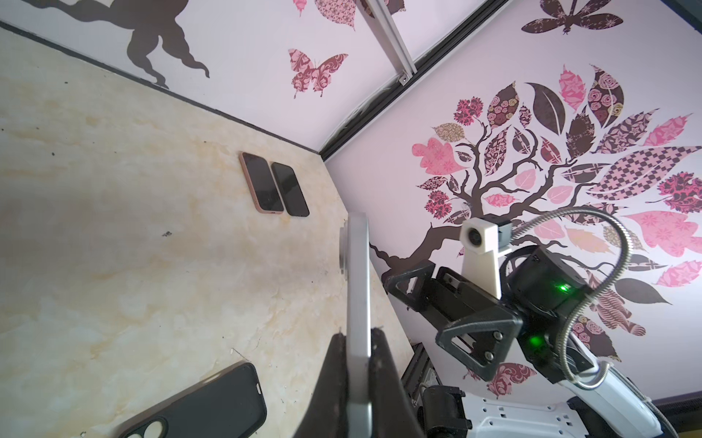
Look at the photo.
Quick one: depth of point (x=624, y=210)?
0.589 m
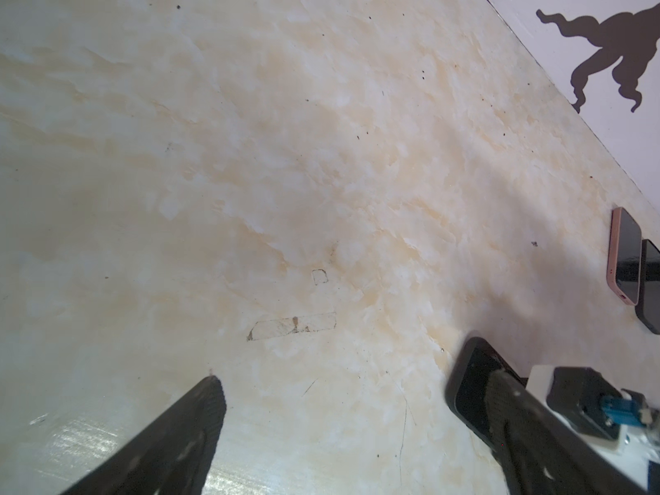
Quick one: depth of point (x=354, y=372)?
0.232 m
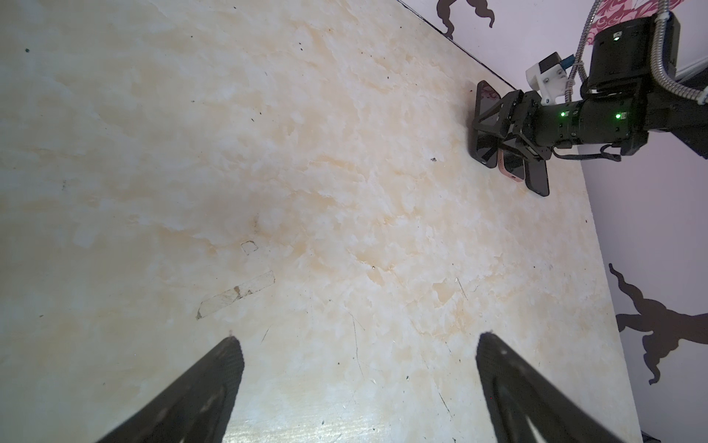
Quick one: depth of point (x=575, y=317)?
0.490 m
